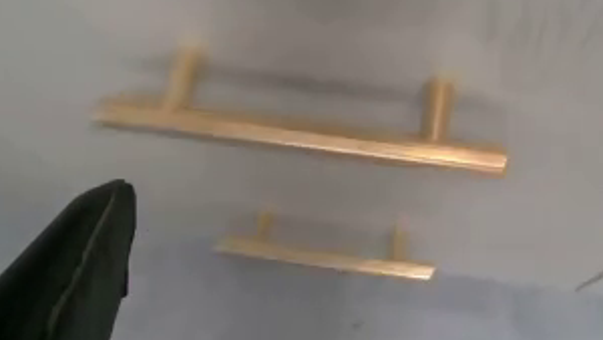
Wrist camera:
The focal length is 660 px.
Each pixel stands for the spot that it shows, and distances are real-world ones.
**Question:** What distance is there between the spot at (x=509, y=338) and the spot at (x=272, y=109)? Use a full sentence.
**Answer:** The real-world distance between the spot at (x=509, y=338) and the spot at (x=272, y=109) is approximately 45.3 centimeters.

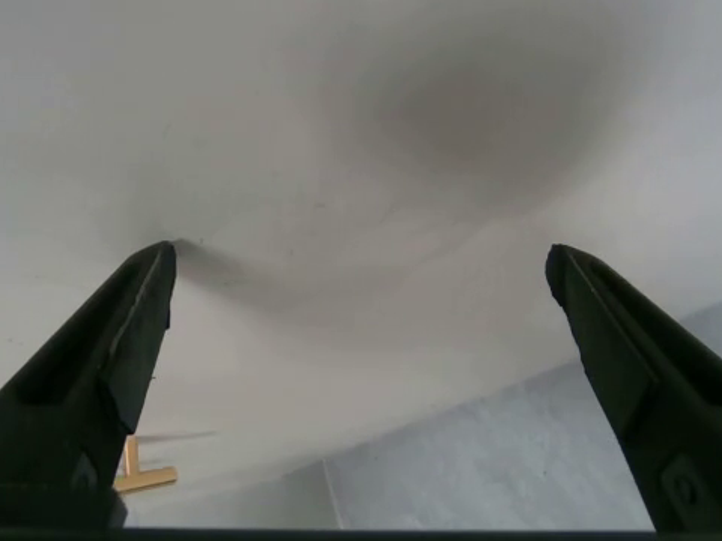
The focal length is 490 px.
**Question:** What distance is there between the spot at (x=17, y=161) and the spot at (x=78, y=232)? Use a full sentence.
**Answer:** The real-world distance between the spot at (x=17, y=161) and the spot at (x=78, y=232) is approximately 2.4 centimeters.

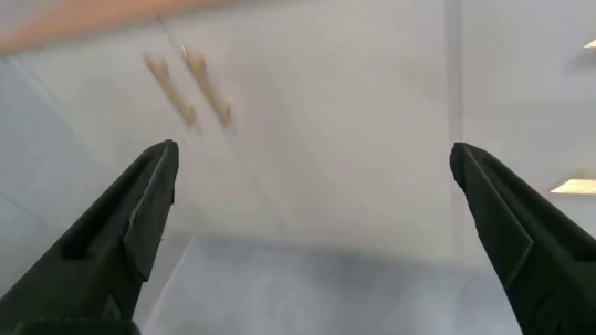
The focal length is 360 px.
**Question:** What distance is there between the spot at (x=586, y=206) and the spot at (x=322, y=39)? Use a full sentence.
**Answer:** The real-world distance between the spot at (x=586, y=206) and the spot at (x=322, y=39) is approximately 48.1 centimeters.

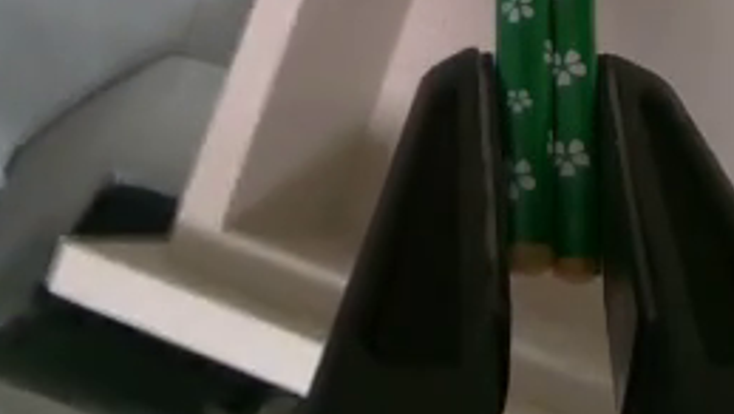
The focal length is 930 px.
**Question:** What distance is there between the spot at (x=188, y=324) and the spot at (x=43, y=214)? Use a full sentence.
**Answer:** The real-world distance between the spot at (x=188, y=324) and the spot at (x=43, y=214) is approximately 46.1 centimeters.

